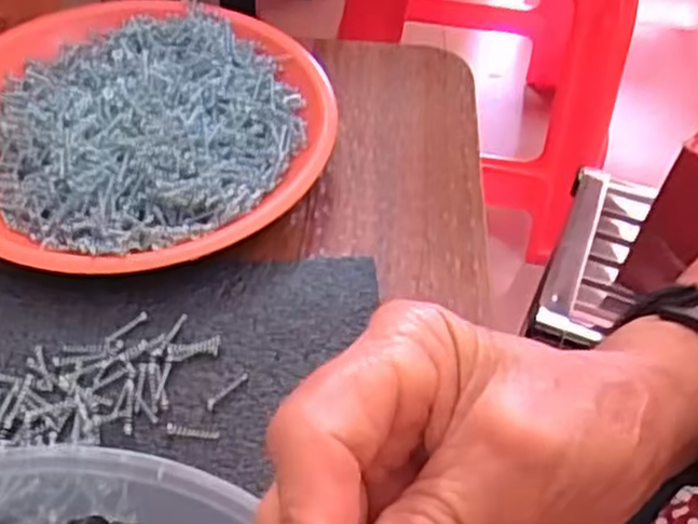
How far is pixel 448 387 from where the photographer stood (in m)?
0.187

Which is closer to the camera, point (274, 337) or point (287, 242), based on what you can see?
point (274, 337)

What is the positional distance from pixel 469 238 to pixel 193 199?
131mm

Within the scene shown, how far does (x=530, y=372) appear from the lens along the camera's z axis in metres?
0.190

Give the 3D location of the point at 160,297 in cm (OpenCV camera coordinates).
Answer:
(-7.9, 1.5, 32.7)

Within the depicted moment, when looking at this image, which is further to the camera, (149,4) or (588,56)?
(588,56)

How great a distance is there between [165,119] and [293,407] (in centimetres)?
22.3

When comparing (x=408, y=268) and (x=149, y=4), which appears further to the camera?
(x=149, y=4)

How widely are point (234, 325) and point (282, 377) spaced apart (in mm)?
33

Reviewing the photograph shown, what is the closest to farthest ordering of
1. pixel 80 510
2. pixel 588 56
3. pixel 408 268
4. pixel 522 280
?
pixel 80 510
pixel 408 268
pixel 588 56
pixel 522 280

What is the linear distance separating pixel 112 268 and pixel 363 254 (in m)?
0.112

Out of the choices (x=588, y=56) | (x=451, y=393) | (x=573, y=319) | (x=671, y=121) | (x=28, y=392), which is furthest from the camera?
(x=671, y=121)

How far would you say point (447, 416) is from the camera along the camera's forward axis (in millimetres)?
188

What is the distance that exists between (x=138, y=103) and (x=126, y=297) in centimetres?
9.5

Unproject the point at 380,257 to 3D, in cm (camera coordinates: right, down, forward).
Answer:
(1.4, -0.2, 36.0)

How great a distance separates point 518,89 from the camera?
1306mm

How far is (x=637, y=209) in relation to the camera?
2.344ft

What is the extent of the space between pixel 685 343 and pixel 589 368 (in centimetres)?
5.3

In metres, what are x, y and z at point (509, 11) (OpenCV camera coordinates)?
(0.235, -0.365, 1.160)

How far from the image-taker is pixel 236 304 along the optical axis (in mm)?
329

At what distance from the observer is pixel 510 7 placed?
1.155 meters

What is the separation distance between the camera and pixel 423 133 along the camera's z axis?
422 mm

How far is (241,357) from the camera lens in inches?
12.30
